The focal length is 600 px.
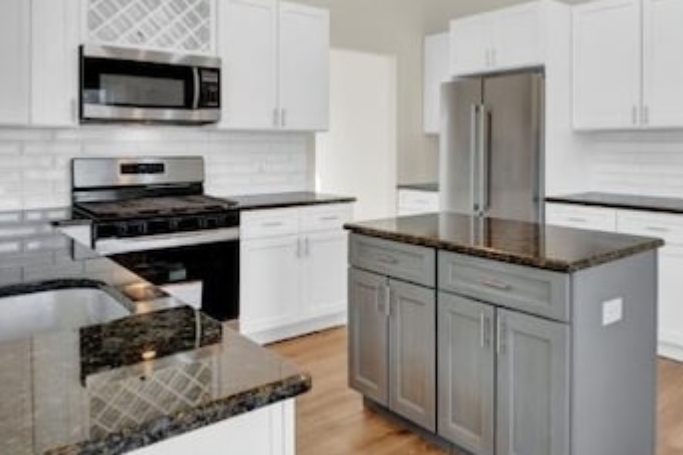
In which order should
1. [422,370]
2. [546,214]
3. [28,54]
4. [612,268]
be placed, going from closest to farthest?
[612,268], [422,370], [28,54], [546,214]

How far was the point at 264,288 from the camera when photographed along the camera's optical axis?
3.97 m

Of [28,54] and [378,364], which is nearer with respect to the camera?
[378,364]

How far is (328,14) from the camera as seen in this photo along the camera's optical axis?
4.42m

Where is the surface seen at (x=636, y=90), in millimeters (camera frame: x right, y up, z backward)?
(1946, 896, -3679)

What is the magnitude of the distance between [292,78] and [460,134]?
137cm

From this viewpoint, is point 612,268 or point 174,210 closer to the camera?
point 612,268

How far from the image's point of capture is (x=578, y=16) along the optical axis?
13.1ft

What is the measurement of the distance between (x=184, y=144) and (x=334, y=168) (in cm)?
194

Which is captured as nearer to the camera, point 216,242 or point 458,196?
point 216,242

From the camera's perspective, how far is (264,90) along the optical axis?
415cm

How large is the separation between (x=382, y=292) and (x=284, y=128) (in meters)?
1.88

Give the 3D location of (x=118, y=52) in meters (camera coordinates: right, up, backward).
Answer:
(-1.25, 1.01, -3.61)

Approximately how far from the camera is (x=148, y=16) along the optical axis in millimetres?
3724

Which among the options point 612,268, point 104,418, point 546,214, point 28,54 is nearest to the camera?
point 104,418

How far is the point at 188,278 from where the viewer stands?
3.62m

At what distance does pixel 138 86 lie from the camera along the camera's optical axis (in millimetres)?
3692

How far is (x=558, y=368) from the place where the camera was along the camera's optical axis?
202 cm

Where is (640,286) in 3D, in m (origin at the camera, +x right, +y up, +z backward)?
(1.14, -0.23, -2.20)

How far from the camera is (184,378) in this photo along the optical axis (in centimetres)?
108

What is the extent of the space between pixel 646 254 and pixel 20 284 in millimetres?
2044

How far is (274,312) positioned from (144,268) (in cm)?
90

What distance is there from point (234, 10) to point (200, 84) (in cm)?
57
